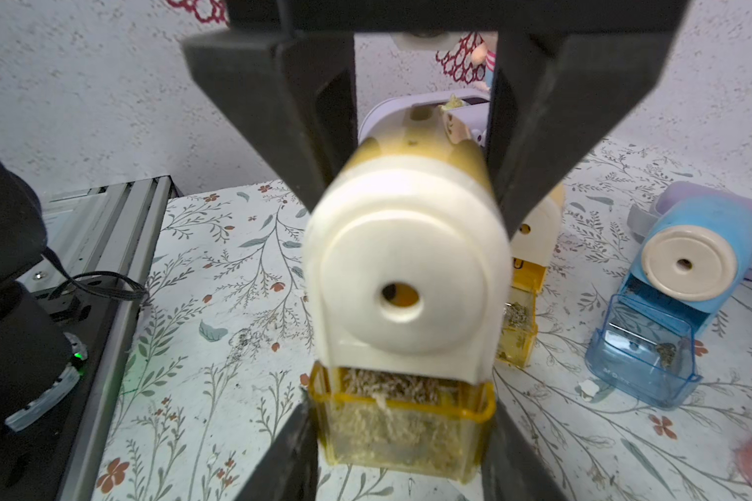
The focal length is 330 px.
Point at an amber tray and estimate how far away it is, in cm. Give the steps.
Location: (402, 434)
Edge pixels: (315, 414), (489, 433)
Size in the image = √((489 − 315)² + (433 − 414)²) = 175 px
Physical size ≈ 4.7 cm
Distance from the camera = focal length × physical size ÷ size in the image = 330 × 4.7 ÷ 175 = 8.9 cm
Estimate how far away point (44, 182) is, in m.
0.411
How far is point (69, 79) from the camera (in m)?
0.374
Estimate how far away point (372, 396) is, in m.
0.087
